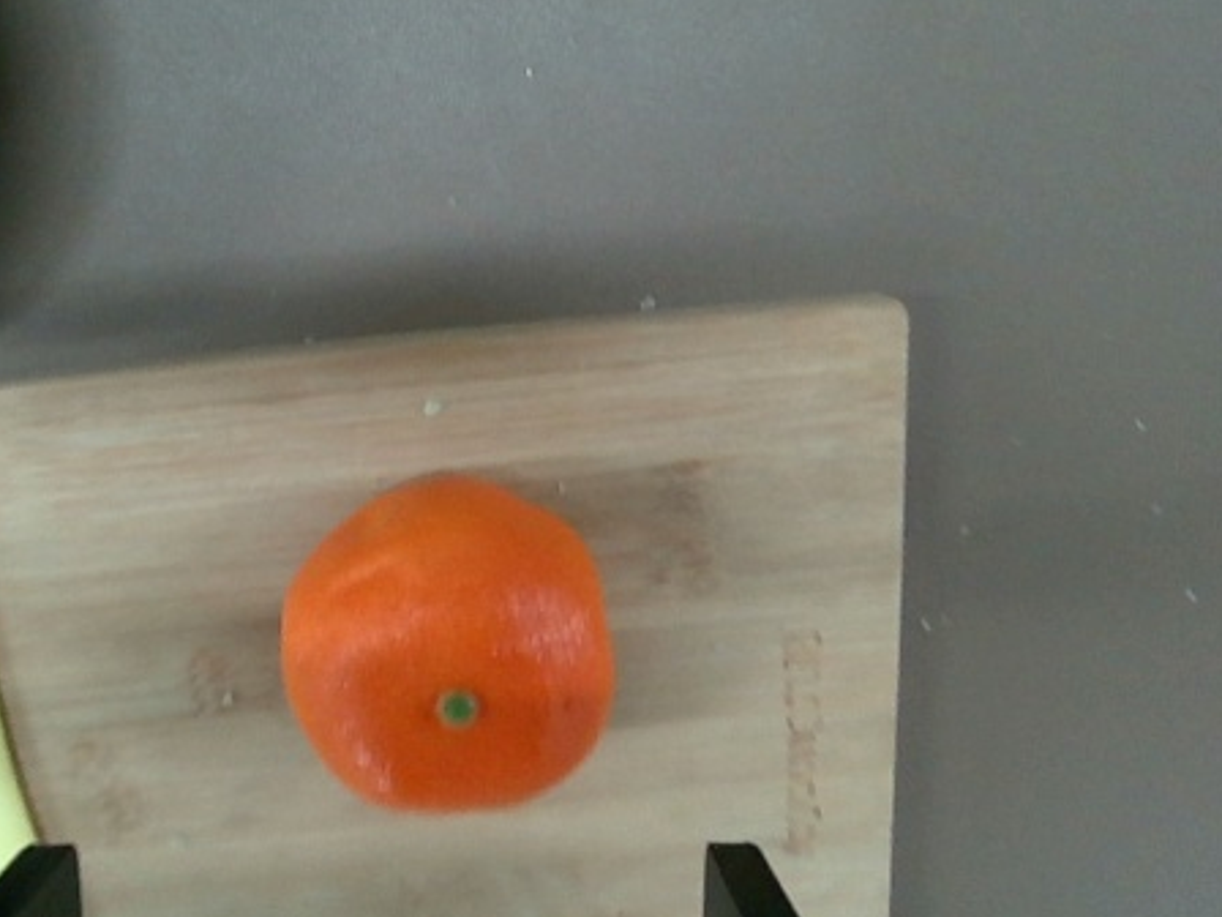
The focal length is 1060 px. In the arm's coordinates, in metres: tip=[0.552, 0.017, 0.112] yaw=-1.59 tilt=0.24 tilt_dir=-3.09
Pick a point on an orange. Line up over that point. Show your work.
Orange: at (448, 667)
Going straight down, the gripper lands at: (404, 702)
Error right in the picture ≈ 0.009 m
Error up in the picture ≈ 0.007 m
Picture right, in the arm's axes = (cos(yaw), sin(yaw)) = (cos(-1.59), sin(-1.59)) = (-0.019, -1.000)
Picture up, in the arm's axes = (-sin(yaw), cos(yaw)) = (1.000, -0.019)
Move = error right · picture right + error up · picture up = 0.009 · (-0.019, -1.000) + 0.007 · (1.000, -0.019) = (0.007, -0.009) m
Goal = tip + move = (0.552, 0.017) + (0.007, -0.009) = (0.559, 0.008) m
Length of the move = √(0.007² + (-0.009)²) = 0.011 m
Lined up already (within 0.02 m)? 0.011 < 0.02, so yes
